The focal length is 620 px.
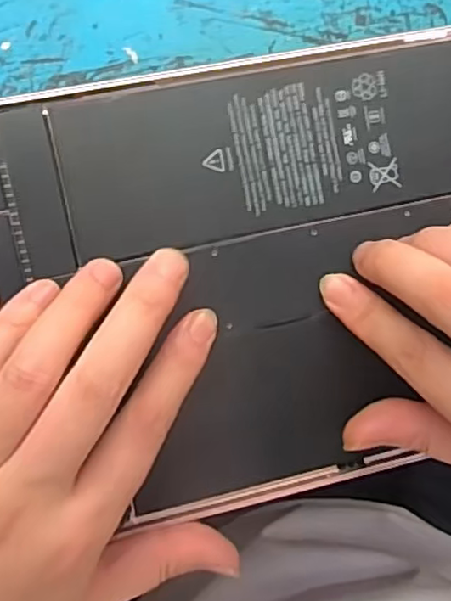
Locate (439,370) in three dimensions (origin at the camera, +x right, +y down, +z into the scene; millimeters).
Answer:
(76, 24, 219)

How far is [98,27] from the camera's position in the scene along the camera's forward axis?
0.234 m

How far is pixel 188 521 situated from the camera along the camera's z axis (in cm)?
25.7

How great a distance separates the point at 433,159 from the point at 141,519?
0.187 m

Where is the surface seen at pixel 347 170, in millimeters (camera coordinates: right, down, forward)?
(50, -53, 245)

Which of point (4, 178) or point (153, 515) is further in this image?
point (153, 515)

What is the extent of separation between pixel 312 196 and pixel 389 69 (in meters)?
0.060

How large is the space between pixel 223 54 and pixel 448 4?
3.85 inches

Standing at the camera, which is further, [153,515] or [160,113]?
[153,515]

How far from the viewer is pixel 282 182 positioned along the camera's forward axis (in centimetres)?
24.4

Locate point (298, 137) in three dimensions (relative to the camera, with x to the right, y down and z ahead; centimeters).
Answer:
(2.9, -6.5, 24.1)

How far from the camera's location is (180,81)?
0.235 m

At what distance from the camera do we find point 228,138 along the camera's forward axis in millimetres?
238

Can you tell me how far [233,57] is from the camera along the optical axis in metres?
0.240

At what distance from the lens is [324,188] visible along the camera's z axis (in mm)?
246

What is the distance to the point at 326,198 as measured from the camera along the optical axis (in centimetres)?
24.6

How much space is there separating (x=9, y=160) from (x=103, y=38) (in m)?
0.059

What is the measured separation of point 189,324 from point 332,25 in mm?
134

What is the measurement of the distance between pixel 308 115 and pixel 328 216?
4.1cm

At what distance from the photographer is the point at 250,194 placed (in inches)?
9.56
